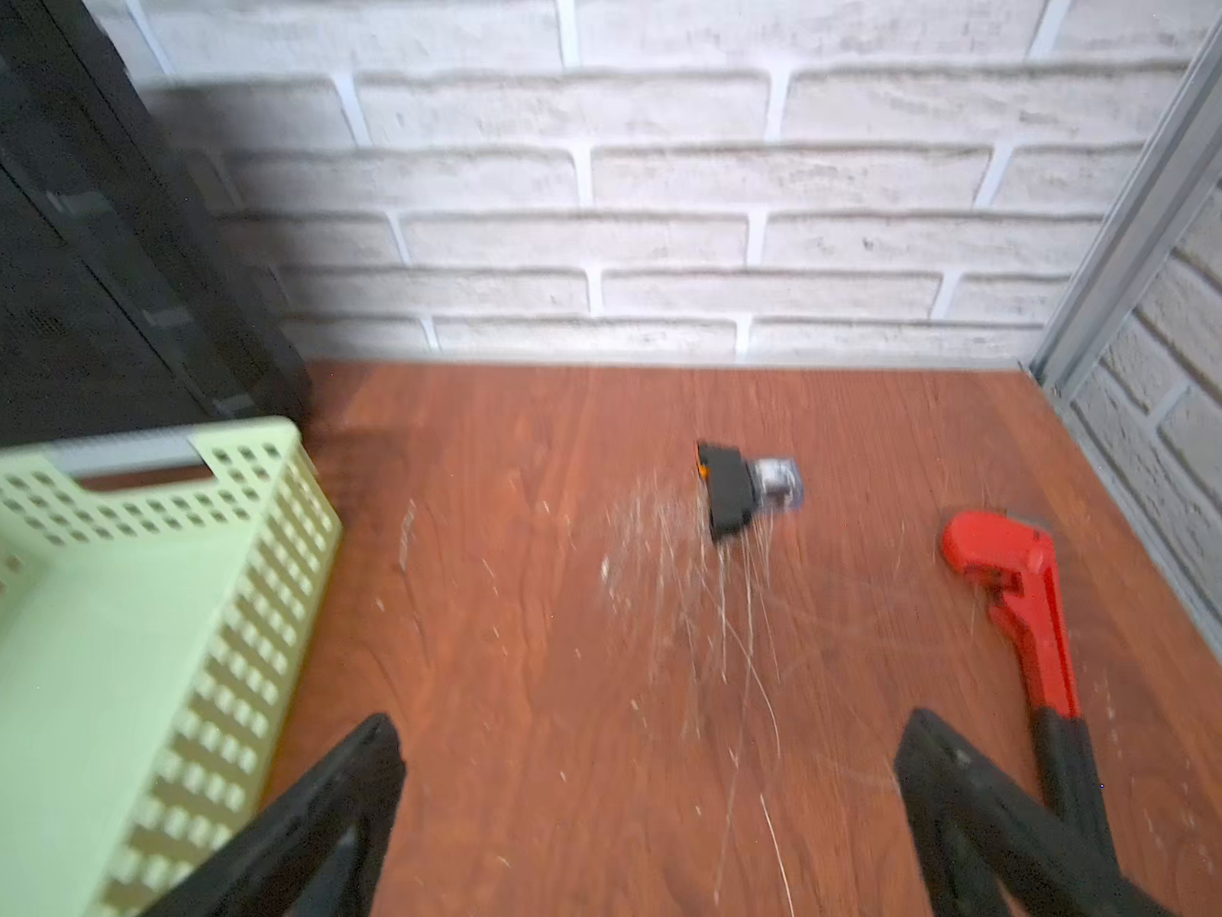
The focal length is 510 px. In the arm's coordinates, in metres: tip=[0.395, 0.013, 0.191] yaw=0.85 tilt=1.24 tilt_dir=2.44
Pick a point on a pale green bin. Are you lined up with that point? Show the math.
Pale green bin: pixel (129, 606)
Spot straight below the gripper: (676, 878)
Offset right in the image ≈ -0.328 m
Offset up in the image ≈ 0.129 m
Image right, in the arm's axes = (cos(yaw), sin(yaw)) = (cos(0.85), sin(0.85)) = (0.660, 0.751)
Image up, in the arm's axes = (-sin(yaw), cos(yaw)) = (-0.751, 0.660)
Move = offset right × image right + offset up × image up = -0.328 × (0.660, 0.751) + 0.129 × (-0.751, 0.660) = (-0.313, -0.161) m
Goal = tip + move = (0.395, 0.013) + (-0.313, -0.161) = (0.082, -0.148) m
Distance to move = √((-0.313)² + (-0.161)²) = 0.352 m
Lined up (within 0.02 m)? 0.352 ≥ 0.02, so no
